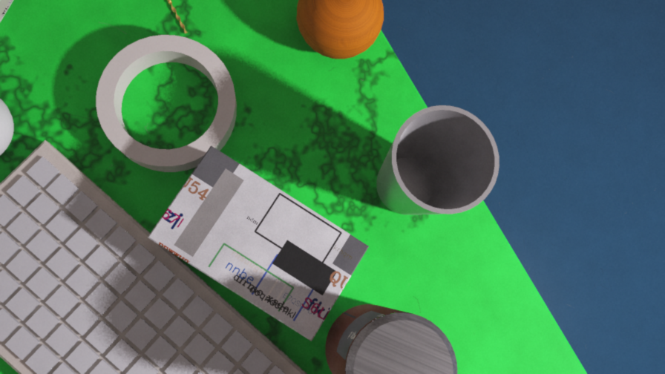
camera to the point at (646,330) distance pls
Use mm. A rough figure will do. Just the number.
1197
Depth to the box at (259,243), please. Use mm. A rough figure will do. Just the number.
408
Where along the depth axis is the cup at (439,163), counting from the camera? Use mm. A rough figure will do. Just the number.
467
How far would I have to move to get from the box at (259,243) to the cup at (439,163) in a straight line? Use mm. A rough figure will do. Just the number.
154
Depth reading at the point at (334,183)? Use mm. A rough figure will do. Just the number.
481
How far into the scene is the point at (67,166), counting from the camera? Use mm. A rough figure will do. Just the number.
446
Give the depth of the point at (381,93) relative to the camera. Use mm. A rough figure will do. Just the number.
497
